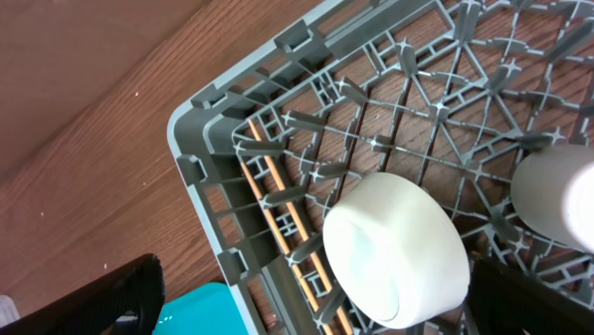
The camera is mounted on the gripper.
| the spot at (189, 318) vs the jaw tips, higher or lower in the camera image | lower |
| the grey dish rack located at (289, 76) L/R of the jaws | left |
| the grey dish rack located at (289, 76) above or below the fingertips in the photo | above |
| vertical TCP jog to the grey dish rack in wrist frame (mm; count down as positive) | -8 |
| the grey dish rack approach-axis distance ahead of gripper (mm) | 254 |
